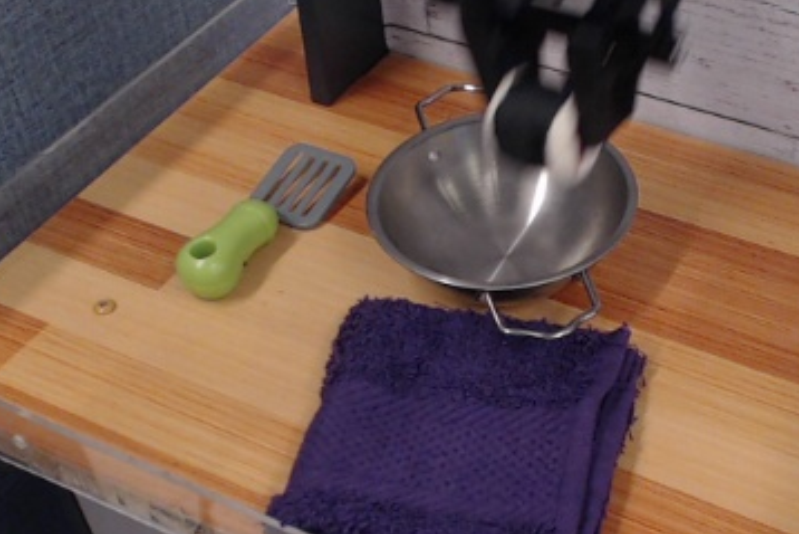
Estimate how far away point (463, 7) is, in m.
0.463
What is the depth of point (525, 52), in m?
0.489
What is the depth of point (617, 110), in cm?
48.0
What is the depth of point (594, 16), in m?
0.443
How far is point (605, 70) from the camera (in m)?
0.446
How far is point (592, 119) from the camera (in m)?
0.462
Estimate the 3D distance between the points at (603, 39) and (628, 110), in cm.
4.8
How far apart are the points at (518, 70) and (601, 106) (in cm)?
4.7
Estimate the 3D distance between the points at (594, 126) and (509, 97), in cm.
4.3
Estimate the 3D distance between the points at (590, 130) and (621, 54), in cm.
3.1
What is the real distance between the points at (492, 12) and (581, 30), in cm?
3.9
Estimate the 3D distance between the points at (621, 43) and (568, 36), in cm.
2.2
